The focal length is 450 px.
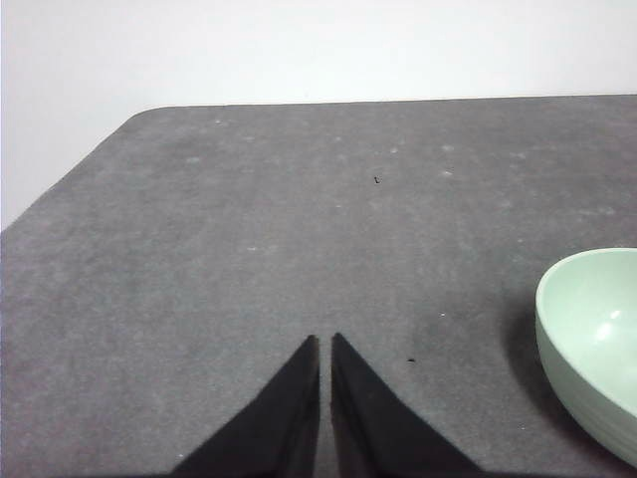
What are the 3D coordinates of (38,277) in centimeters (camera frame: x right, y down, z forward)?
(-21.9, 2.9, 34.5)

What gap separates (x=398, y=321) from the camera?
0.972ft

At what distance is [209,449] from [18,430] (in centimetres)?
22.4

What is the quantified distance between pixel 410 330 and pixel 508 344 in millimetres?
59

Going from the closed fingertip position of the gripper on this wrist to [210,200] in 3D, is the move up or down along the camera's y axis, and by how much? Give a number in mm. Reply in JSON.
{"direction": "up", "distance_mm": 68}

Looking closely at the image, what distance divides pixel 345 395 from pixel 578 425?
19.7 centimetres

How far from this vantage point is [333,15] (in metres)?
0.643

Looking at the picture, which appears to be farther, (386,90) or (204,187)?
(386,90)

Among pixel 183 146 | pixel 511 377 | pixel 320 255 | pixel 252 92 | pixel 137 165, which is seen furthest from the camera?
pixel 252 92

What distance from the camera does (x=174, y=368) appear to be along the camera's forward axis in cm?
26.7

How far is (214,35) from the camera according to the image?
2.144 feet

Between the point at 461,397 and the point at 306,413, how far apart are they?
0.586ft

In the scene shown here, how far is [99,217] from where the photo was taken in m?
0.420

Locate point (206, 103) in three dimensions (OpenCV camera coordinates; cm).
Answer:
(-18.6, -21.3, 70.5)

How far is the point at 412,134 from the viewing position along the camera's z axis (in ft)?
1.911

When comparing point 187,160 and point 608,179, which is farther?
point 187,160

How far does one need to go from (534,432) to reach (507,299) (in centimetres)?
10.3

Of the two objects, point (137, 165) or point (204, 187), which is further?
point (137, 165)

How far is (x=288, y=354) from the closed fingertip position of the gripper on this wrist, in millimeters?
158

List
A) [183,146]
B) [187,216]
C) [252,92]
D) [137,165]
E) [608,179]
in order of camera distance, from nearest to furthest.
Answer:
1. [187,216]
2. [608,179]
3. [137,165]
4. [183,146]
5. [252,92]

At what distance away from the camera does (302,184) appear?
46.9 cm

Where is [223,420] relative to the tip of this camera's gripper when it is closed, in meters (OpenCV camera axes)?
(-0.055, 0.065, 0.114)

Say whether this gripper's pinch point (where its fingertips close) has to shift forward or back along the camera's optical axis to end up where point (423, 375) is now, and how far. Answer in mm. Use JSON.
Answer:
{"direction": "forward", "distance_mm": 135}

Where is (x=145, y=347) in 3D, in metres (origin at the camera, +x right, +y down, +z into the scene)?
(-0.112, 0.067, 0.282)

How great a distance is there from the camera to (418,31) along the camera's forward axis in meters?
0.657

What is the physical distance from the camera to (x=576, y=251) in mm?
358

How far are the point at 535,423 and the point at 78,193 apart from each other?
0.451 metres
